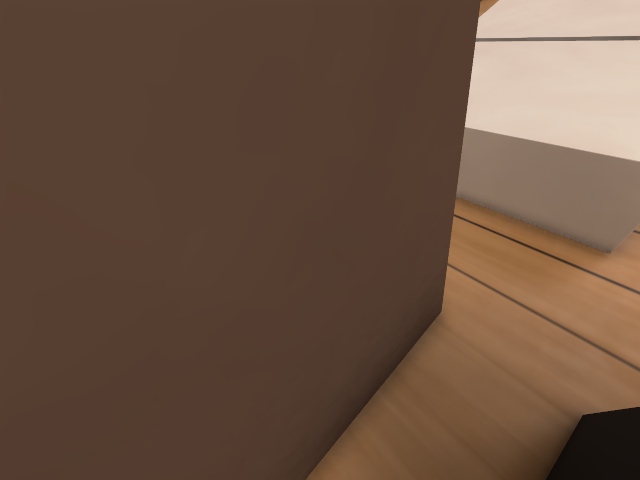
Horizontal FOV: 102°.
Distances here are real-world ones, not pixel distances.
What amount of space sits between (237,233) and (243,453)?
9.63 inches

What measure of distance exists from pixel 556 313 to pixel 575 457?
0.242 metres

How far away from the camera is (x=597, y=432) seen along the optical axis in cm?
34.7

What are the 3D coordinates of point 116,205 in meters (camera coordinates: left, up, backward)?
(0.070, 0.012, -0.089)

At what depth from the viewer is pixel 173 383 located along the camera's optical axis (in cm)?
14.6

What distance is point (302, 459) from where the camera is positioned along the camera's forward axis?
0.397 meters

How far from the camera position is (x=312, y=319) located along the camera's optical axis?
215mm

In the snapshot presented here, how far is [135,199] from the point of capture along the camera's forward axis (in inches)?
3.63

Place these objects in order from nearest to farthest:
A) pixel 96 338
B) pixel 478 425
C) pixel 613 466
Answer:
pixel 96 338, pixel 613 466, pixel 478 425

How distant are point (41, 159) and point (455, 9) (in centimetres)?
21.1

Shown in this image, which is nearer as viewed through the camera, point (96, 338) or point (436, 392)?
point (96, 338)

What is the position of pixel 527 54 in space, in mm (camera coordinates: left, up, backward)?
(-525, 469, -655)

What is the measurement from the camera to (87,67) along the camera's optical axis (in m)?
0.070

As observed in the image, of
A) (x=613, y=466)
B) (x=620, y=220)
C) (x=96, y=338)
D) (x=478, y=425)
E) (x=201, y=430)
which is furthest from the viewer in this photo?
(x=620, y=220)

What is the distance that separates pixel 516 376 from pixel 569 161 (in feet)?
1.320

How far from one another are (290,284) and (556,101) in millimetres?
692

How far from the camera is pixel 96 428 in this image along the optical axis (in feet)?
0.416

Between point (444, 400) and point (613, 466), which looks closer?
point (613, 466)

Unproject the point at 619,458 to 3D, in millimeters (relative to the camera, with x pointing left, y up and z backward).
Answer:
(-323, -236, -279)

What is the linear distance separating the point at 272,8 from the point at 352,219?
122 mm

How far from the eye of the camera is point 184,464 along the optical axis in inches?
7.56

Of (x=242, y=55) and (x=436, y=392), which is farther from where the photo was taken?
(x=436, y=392)

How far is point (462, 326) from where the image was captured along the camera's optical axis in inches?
21.36
